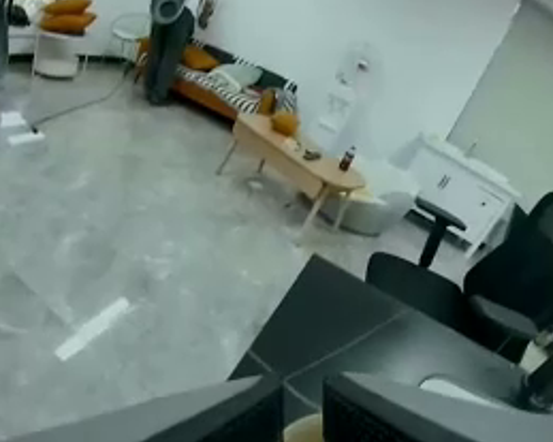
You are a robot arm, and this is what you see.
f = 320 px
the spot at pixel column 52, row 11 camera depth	2.36 m
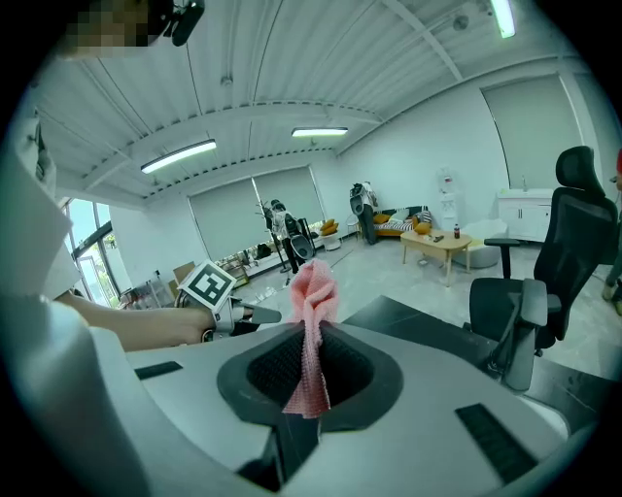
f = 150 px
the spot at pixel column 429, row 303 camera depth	1.19 m
